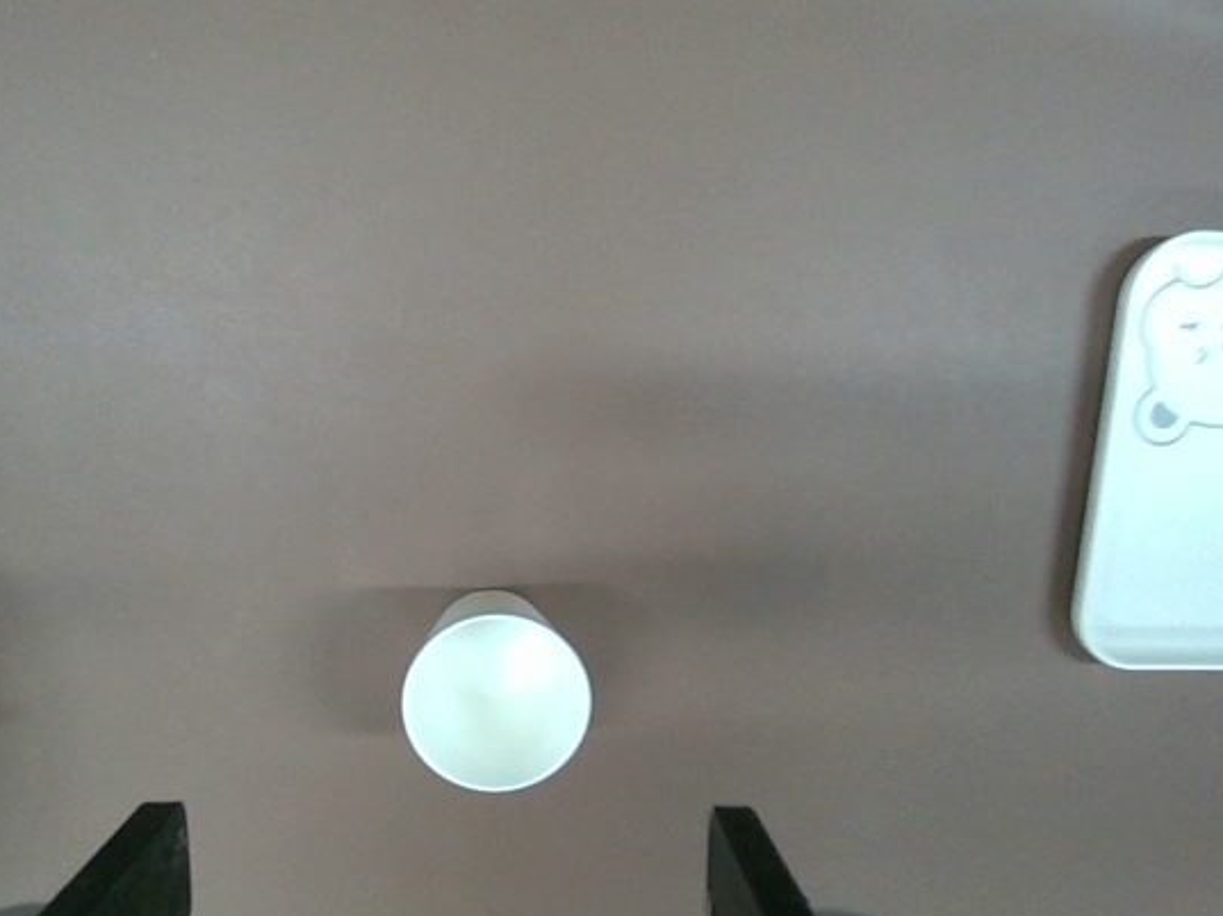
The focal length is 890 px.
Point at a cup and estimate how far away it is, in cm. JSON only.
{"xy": [499, 693], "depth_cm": 38.2}
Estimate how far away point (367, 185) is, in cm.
40.4
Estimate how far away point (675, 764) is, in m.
0.463
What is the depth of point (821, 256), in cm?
42.3
